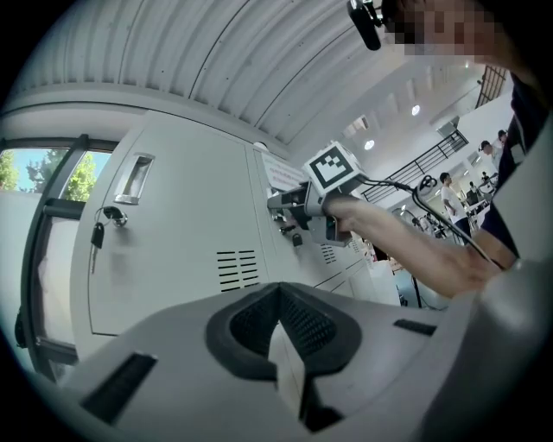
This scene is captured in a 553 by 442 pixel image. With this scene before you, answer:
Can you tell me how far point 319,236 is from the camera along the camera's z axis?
0.716 feet

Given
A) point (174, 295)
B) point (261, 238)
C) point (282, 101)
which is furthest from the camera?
point (282, 101)

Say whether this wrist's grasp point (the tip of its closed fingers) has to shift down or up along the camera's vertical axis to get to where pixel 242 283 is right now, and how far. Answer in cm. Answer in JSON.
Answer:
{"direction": "down", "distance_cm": 4.0}

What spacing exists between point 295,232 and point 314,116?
156.4cm

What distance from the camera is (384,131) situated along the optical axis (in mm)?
2647

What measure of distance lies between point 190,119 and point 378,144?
4386 millimetres

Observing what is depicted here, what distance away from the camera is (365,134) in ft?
9.45

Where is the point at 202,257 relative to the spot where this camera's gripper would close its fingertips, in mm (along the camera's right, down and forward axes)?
(-110, -3, 52)

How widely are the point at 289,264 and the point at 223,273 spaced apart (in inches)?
5.34

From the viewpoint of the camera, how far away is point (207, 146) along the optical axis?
0.26 m

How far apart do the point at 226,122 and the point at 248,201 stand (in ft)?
3.80

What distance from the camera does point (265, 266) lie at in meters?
0.22

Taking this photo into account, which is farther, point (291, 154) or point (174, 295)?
point (291, 154)

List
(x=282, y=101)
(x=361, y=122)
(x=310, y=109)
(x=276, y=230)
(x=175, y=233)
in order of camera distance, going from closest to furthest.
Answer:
1. (x=175, y=233)
2. (x=276, y=230)
3. (x=282, y=101)
4. (x=310, y=109)
5. (x=361, y=122)

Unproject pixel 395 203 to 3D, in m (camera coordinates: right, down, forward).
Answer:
(3.101, -0.474, 2.697)

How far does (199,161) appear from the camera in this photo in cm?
22.4

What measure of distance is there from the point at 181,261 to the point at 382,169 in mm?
4322

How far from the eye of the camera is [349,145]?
3224 mm

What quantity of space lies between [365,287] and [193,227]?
2.057 ft

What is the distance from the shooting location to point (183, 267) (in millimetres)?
140

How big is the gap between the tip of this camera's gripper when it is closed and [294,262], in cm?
16.4

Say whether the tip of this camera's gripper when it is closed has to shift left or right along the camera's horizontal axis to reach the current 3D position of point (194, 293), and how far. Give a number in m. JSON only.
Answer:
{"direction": "left", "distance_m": 0.110}

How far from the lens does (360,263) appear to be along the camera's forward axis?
20.60 inches

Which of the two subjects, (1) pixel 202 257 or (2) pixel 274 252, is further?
(2) pixel 274 252

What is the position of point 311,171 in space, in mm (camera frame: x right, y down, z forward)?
(55, -79, 194)

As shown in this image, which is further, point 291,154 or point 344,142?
point 344,142

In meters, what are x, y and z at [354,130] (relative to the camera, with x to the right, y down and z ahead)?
(2.172, -2.535, 2.875)
